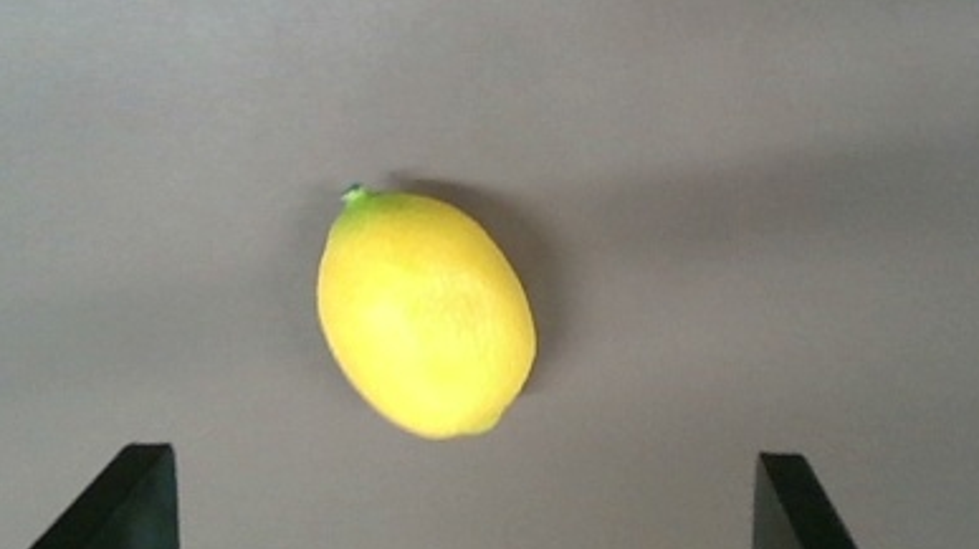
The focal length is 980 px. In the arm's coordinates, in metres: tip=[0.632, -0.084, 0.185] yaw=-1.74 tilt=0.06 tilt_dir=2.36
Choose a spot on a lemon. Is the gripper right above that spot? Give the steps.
Lemon: pixel (423, 302)
Going straight down, the gripper lands at: (516, 243)
Error right in the picture: about -0.027 m
Error up in the picture: about -0.008 m
Picture right, in the arm's axes = (cos(yaw), sin(yaw)) = (cos(-1.74), sin(-1.74)) = (-0.168, -0.986)
Picture up, in the arm's axes = (-sin(yaw), cos(yaw)) = (0.986, -0.168)
Move = error right * picture right + error up * picture up = -0.027 * (-0.168, -0.986) + (-0.008) * (0.986, -0.168) = (-0.003, 0.028) m
New position = tip + move = (0.632, -0.084) + (-0.003, 0.028) = (0.629, -0.056) m
Distance to move = sqrt((-0.003)^2 + 0.028^2) = 0.028 m
Lined up (within 0.02 m)? 0.028 >= 0.02, so no
